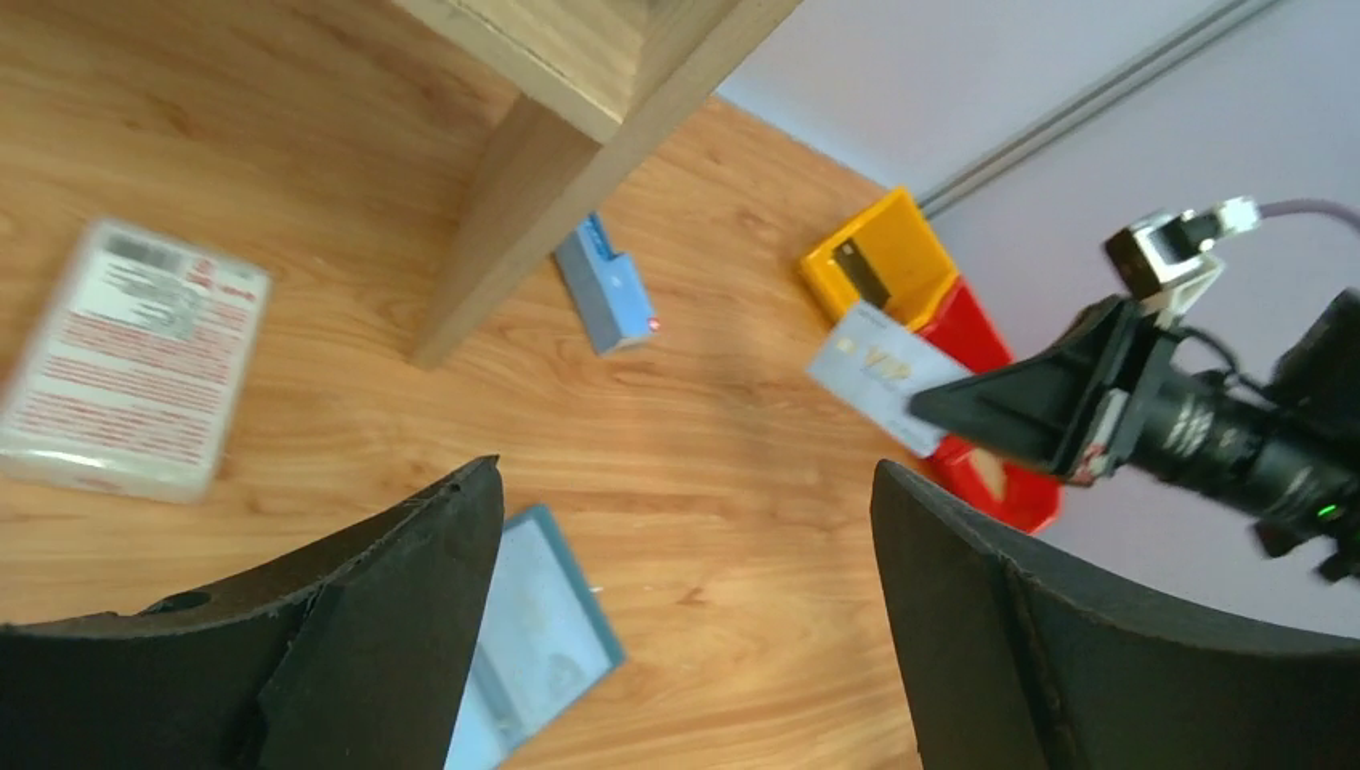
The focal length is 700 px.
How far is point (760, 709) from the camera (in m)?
0.458
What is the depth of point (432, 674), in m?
0.108
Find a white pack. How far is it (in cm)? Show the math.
Location: (129, 372)
Edges: (92, 490), (166, 238)
Size in pixels = √((166 - 92)² + (490 - 238)²) = 263 px
Physical size ≈ 11.2 cm
Depth = focal length × physical size / size in pixels = 700 × 11.2 / 263 = 29.8 cm
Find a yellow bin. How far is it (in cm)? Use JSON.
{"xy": [881, 263], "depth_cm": 78.4}
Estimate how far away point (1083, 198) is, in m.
0.846
